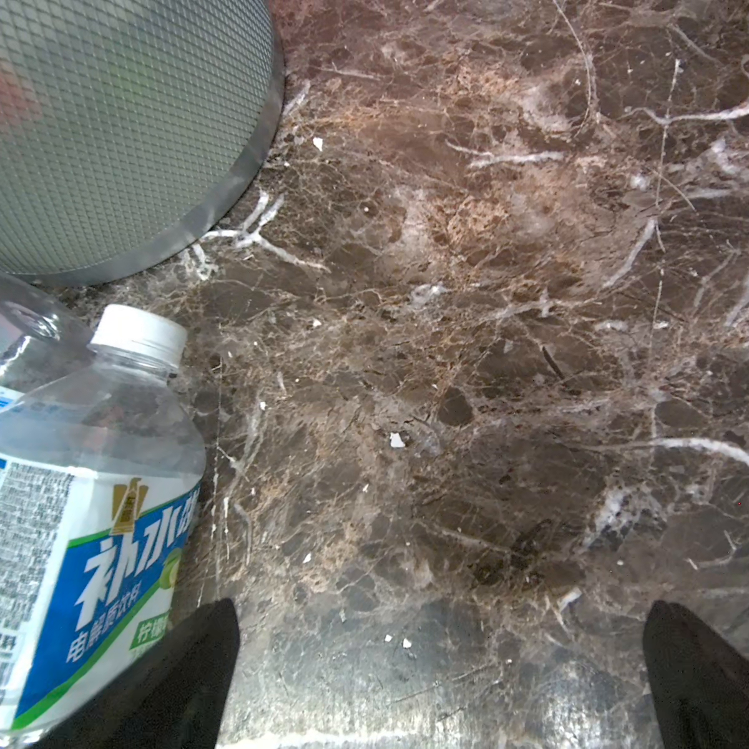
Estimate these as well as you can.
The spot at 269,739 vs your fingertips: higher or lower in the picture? lower
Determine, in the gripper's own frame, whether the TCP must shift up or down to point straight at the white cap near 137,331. up
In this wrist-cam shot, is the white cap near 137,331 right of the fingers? nope
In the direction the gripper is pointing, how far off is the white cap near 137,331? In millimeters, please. 97
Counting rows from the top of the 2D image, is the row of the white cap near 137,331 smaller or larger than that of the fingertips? smaller
